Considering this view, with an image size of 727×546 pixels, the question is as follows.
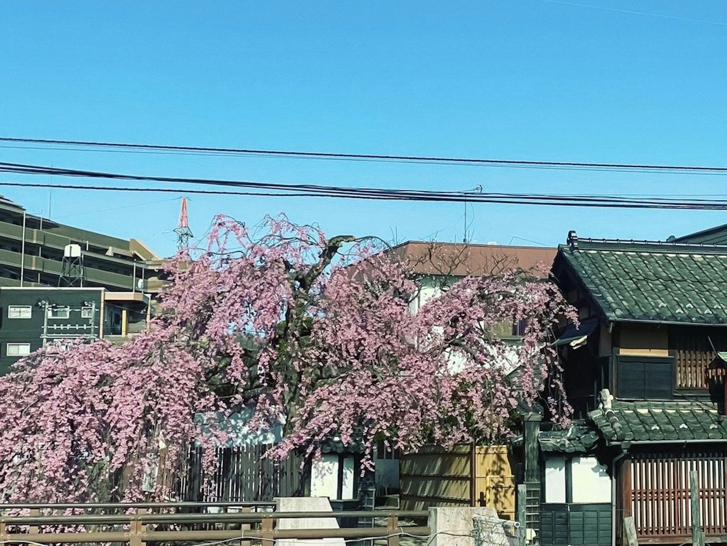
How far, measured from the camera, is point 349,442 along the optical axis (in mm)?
20071

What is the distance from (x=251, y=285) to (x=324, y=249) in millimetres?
1790

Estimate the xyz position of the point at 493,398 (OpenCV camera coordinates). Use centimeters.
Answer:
(290, 279, 2137)

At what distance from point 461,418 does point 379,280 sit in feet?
12.6

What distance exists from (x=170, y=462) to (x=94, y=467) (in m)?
1.48

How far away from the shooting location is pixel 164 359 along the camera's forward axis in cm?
1922

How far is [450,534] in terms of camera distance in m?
13.6

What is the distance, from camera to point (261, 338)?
19517 mm

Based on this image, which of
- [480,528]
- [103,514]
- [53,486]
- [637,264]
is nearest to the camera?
[480,528]

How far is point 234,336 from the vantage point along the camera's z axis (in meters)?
19.3

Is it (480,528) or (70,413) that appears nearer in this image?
(480,528)

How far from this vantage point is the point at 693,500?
52.9 ft

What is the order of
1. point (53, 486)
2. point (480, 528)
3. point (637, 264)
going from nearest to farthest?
point (480, 528) → point (53, 486) → point (637, 264)

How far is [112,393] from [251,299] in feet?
10.7

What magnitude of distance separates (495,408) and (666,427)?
146 inches

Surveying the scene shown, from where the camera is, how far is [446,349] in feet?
67.7

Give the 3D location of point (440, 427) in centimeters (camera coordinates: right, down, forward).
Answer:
(175, 349, 2169)

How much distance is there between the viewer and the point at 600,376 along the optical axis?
22.6 metres

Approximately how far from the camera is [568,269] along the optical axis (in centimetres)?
2457

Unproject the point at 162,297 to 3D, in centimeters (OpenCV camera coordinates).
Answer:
(-423, 52, 2034)

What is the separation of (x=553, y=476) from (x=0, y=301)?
59.7 metres

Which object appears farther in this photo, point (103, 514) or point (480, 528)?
point (103, 514)

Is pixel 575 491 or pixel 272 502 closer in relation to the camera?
pixel 272 502
